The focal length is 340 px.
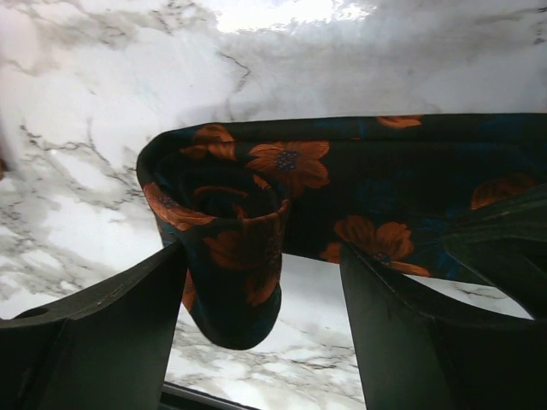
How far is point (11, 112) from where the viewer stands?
20.6cm

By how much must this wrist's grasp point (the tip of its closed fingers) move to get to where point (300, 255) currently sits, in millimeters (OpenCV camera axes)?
(19, 6, 27)

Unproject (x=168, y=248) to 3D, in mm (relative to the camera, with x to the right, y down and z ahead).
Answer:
(-42, 16, 133)

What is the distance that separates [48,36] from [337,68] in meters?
0.153

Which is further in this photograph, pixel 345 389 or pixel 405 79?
pixel 345 389

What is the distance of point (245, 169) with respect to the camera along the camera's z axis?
0.161m

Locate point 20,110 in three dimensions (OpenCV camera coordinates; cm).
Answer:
(-15.6, -6.0, 20.3)

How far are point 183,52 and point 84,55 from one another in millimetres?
59

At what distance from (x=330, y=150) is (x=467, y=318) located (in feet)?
0.305

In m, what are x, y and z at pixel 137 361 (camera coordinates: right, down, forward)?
(-0.041, 0.045, 0.097)

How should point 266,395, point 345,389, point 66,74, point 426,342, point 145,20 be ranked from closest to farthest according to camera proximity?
point 426,342
point 145,20
point 66,74
point 345,389
point 266,395

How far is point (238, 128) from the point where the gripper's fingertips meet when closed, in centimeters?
5.9

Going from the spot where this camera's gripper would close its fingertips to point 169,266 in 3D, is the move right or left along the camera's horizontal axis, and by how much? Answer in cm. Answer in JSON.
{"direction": "left", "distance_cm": 3.4}

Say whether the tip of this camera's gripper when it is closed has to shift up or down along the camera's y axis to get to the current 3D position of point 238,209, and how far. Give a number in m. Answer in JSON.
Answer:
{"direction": "up", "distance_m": 0.018}

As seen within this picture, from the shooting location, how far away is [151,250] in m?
0.222

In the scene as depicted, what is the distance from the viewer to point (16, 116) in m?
0.206

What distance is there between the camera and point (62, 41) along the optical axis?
0.172 m

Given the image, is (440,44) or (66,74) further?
(66,74)

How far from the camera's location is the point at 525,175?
123mm

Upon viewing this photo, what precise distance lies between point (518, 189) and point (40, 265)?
0.325 m

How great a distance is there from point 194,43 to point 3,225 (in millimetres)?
230

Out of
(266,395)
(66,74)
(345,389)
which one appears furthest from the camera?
(266,395)

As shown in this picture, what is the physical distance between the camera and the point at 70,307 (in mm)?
78

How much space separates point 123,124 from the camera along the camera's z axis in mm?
183

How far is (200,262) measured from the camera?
13.0cm

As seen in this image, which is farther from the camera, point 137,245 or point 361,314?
point 137,245

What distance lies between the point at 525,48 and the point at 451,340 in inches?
4.51
